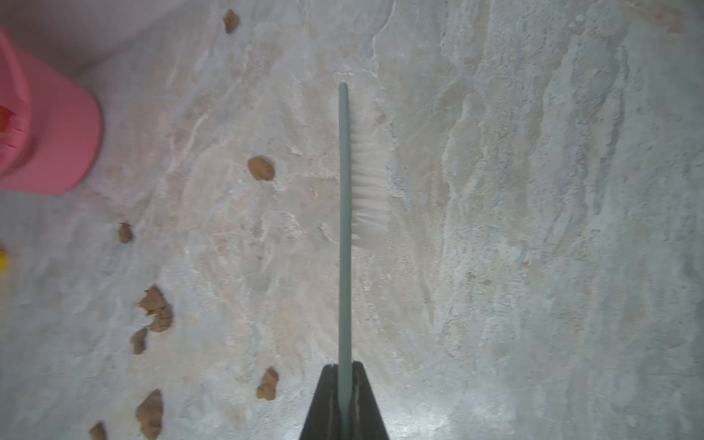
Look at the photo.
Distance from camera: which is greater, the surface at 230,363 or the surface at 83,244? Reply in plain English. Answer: It's the surface at 83,244.
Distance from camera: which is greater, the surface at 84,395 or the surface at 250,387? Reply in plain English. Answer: It's the surface at 84,395.
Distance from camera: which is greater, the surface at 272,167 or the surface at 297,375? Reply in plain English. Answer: It's the surface at 272,167.
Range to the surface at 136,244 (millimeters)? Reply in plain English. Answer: The surface at 136,244 sits about 324 mm away.
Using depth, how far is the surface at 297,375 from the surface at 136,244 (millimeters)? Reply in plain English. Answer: My estimate is 267 mm.
